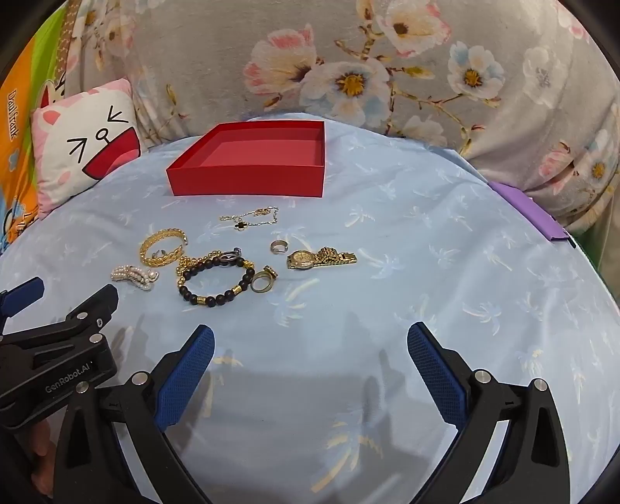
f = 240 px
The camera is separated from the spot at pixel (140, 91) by 44 cm.
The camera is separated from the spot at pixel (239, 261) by 21 cm.
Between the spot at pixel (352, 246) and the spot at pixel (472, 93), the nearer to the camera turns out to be the spot at pixel (352, 246).
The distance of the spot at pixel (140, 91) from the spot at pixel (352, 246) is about 77 cm.
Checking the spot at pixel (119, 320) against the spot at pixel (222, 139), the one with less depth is the spot at pixel (119, 320).
